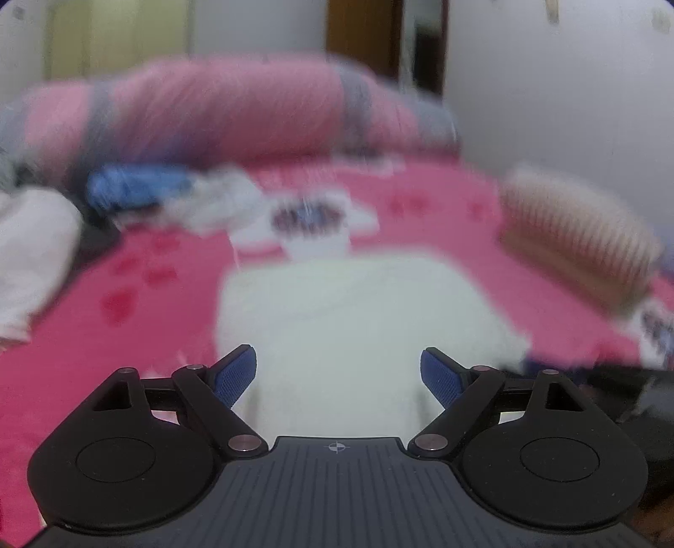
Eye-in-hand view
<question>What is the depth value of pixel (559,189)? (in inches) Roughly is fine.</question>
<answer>14 inches</answer>
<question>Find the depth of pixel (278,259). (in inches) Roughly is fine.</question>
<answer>16 inches</answer>
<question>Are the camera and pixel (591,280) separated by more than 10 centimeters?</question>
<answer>Yes</answer>
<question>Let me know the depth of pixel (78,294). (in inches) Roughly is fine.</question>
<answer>12 inches</answer>
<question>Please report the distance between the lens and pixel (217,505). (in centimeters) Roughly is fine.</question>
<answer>4 centimeters</answer>
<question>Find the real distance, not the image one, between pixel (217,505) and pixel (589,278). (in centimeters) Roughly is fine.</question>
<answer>46 centimeters</answer>
